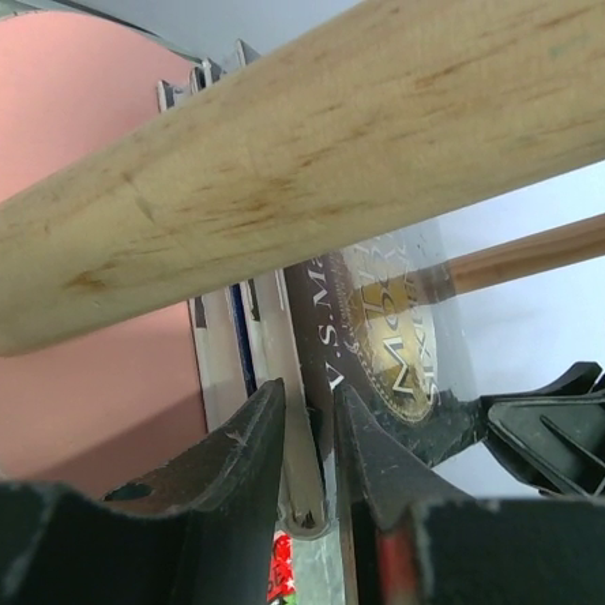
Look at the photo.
Find the left/right offset of the wooden post at x=410, y=109 relative to the tips of the gripper. Answer in a sentence. Centering the tool tip on the wooden post at x=410, y=109 calls for a sideways translation of 16 mm to the right.
